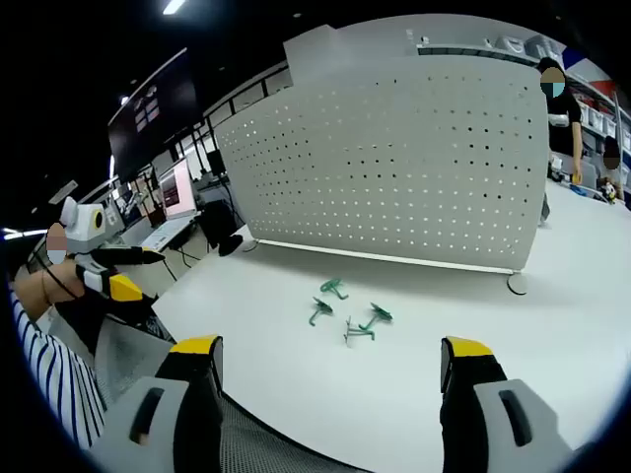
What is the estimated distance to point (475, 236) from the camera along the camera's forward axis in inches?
11.71

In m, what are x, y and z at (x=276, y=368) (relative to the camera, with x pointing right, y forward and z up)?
(-0.077, 0.265, -0.188)

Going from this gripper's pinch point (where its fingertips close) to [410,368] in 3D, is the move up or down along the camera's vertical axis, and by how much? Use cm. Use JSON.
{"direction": "down", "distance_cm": 11.0}

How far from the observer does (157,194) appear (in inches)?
124.22

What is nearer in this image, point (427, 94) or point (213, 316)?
point (427, 94)

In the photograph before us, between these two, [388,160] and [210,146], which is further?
[210,146]

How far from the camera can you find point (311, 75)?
84.98 inches

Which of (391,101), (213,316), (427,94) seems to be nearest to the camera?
(427,94)

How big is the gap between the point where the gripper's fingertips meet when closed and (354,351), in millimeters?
175

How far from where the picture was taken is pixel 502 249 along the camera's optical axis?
278 mm

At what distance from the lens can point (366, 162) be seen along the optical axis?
0.328 m

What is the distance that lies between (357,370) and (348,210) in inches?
11.21

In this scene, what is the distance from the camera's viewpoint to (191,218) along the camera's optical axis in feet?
2.268

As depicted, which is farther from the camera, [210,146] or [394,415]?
[210,146]

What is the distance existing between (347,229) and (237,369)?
1.114 feet

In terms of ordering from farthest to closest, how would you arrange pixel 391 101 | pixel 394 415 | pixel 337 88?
pixel 337 88 → pixel 391 101 → pixel 394 415

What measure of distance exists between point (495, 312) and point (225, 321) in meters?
0.496

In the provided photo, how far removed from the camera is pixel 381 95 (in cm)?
24.9

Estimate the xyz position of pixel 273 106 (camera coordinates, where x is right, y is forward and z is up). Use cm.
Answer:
(-10.7, 34.0, 26.8)

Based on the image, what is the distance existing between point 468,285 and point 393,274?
0.149m

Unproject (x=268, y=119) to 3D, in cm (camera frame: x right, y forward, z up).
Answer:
(-12.1, 36.2, 25.1)

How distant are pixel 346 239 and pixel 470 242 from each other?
0.838 ft

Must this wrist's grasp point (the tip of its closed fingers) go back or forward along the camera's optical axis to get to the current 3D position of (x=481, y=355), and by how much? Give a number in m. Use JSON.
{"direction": "back", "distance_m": 0.060}

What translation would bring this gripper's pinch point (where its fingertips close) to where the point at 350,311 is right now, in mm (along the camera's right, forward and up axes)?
(26, 206, -61)

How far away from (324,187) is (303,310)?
237 mm

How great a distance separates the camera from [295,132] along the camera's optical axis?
14.01 inches

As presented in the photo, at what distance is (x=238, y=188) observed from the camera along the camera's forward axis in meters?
0.533
